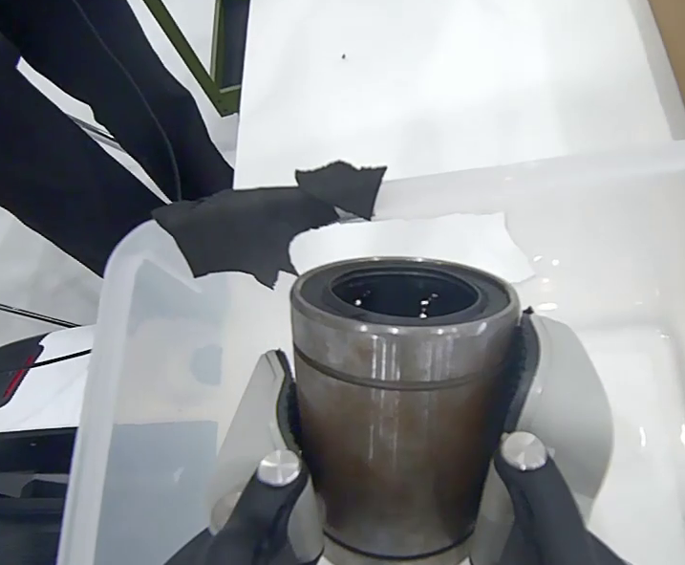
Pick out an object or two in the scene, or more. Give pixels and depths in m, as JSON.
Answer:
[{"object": "dark metal cylindrical bushing", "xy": [395, 412], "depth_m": 0.087}]

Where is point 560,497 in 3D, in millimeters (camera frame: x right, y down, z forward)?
(37, 37, 70)

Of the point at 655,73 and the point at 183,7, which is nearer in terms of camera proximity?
the point at 655,73

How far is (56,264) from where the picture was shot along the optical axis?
113.0 cm

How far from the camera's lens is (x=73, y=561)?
106mm

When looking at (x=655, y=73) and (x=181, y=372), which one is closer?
(x=181, y=372)

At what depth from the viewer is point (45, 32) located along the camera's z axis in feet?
1.87

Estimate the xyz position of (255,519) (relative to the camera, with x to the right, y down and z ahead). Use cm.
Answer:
(-1.6, 4.1, 7.7)

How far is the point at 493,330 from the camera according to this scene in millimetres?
88

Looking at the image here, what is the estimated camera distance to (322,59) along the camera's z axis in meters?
0.30

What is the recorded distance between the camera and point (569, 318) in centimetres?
17.3

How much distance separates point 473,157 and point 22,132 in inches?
21.91

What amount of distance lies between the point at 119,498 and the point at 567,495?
10.9cm

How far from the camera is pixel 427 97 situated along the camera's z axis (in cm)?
26.0

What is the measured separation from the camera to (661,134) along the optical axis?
0.660 ft

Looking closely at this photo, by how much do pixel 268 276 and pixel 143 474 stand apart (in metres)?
0.07

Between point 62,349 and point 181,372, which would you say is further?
point 62,349

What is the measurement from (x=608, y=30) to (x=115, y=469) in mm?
295
